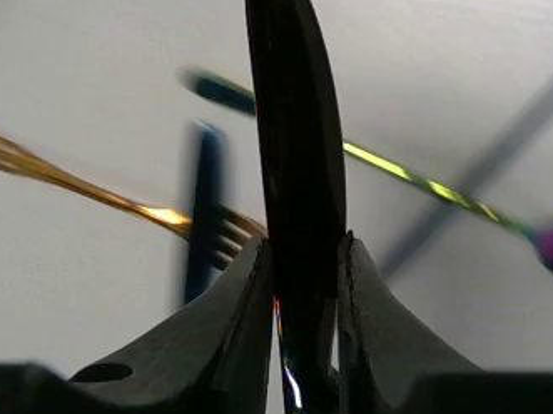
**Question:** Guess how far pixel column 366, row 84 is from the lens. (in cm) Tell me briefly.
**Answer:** Estimated at 24.4 cm.

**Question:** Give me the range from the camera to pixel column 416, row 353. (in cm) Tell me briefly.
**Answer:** Close to 8.2 cm.

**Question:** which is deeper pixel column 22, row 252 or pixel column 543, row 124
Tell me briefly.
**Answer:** My answer is pixel column 22, row 252.

